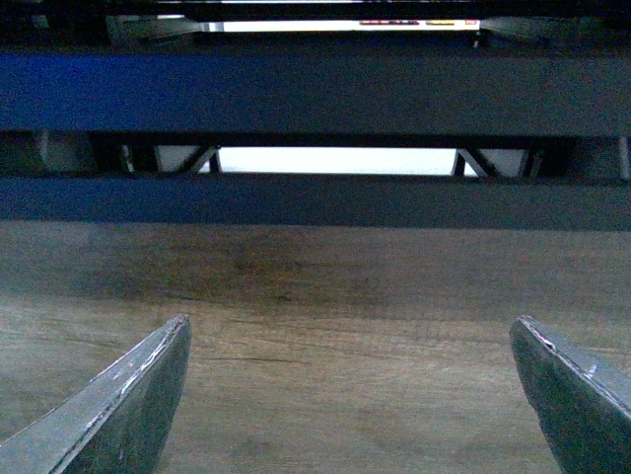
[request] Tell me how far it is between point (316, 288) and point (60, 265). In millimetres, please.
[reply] Roughly 186mm in a straight line.
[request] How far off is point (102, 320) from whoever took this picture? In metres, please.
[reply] I'd estimate 0.298m.
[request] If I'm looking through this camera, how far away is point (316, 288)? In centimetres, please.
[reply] Roughly 27.8cm.
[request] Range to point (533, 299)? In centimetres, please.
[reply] 26.3cm from the camera.
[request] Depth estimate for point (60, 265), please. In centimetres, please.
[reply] It's roughly 28.2cm from the lens.
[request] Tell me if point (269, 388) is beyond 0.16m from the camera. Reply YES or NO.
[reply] YES
